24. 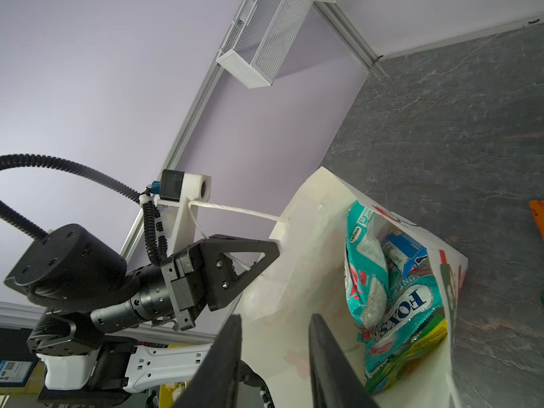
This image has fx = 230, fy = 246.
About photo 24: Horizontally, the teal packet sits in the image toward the right.
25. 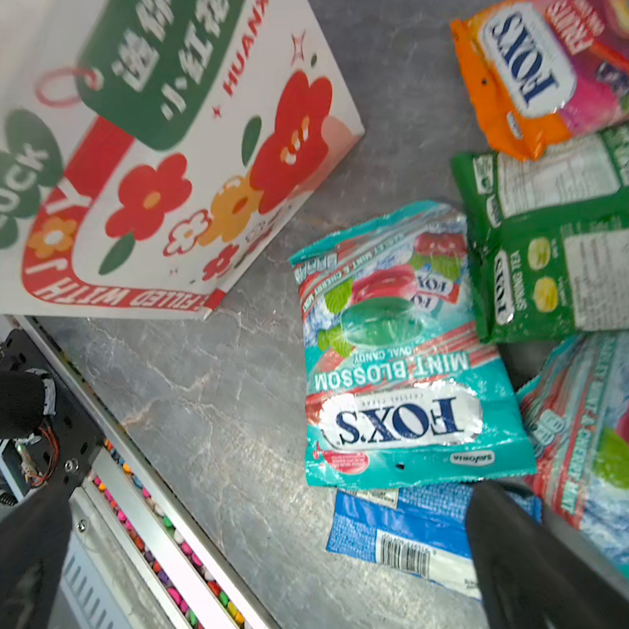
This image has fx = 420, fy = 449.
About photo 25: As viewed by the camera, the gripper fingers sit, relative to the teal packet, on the left.
